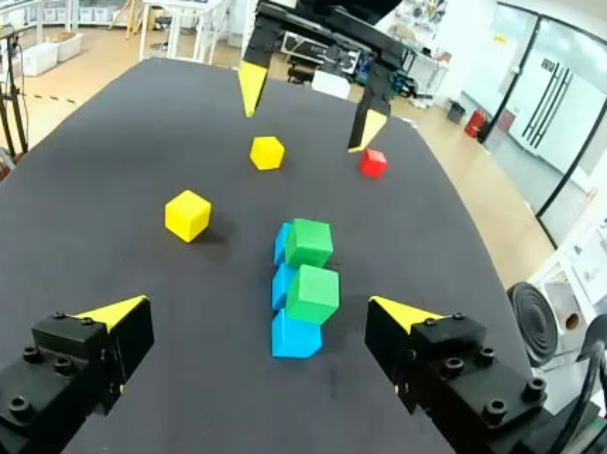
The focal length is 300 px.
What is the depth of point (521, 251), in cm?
180.0
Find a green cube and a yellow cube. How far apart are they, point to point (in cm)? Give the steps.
Green cube: pixel (312, 298), depth ~ 18.7 cm
Yellow cube: pixel (187, 213), depth ~ 25.4 cm
Gap in the image plane ~ 11.3 cm
Depth gap = 25.4 - 18.7 = 6.7 cm
Straight-line distance = sqrt(gap in the image plane**2 + depth gap**2) = sqrt(11.3**2 + 6.7**2) = 13.1 cm
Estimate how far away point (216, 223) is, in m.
0.295
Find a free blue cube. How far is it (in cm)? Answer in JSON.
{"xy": [294, 337], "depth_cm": 19.3}
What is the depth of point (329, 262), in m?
0.292
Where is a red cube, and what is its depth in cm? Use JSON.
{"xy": [371, 164], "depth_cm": 42.8}
